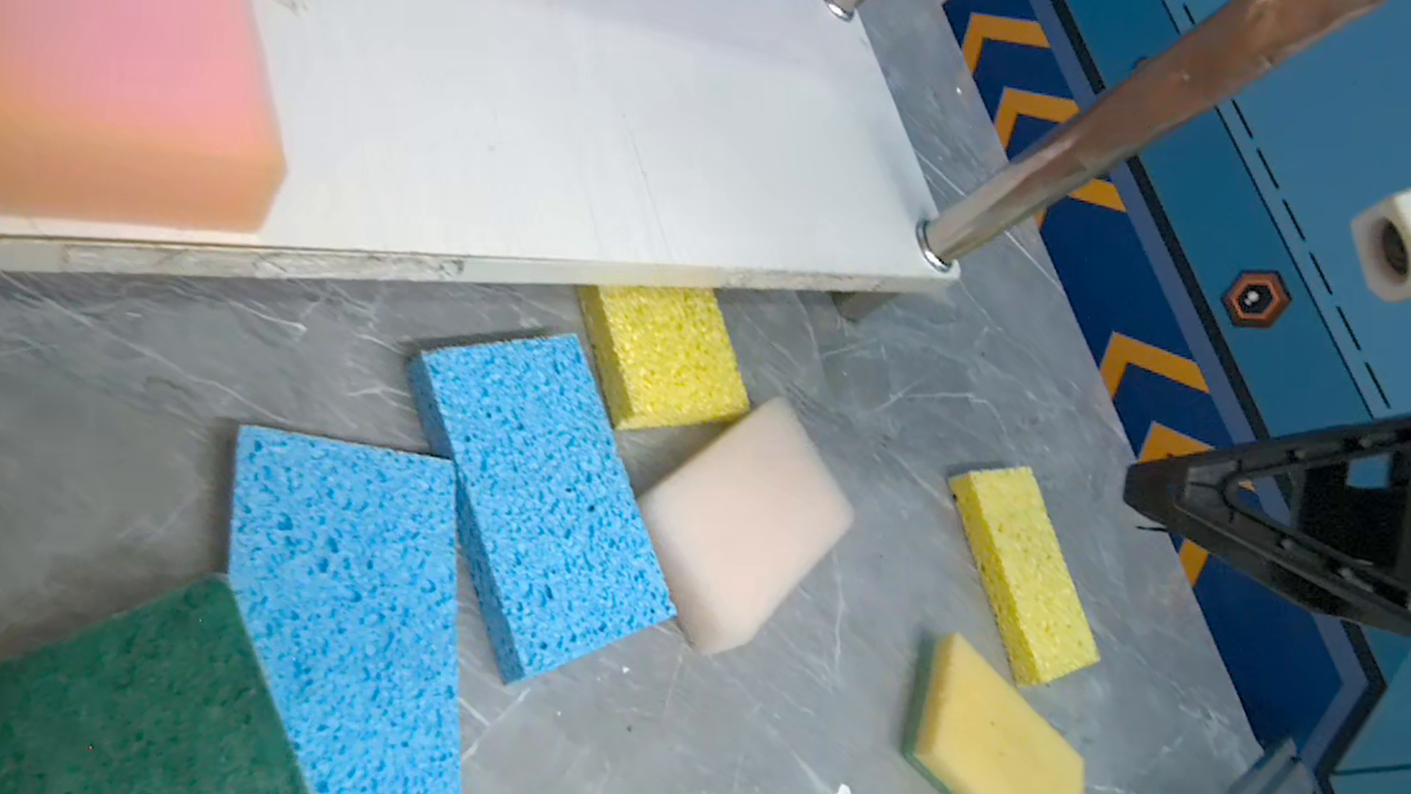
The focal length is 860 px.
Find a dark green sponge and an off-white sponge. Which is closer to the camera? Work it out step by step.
Dark green sponge: at (133, 785), depth: about 22.1 cm
Off-white sponge: at (750, 516), depth: about 38.7 cm
Comparison: 22.1 < 38.7
Closer to the camera: dark green sponge
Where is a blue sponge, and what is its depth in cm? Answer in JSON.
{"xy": [338, 511], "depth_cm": 28.9}
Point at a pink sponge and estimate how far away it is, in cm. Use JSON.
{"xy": [99, 34], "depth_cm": 20.9}
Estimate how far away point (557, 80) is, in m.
0.348
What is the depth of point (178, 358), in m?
0.290
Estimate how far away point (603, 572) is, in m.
0.342
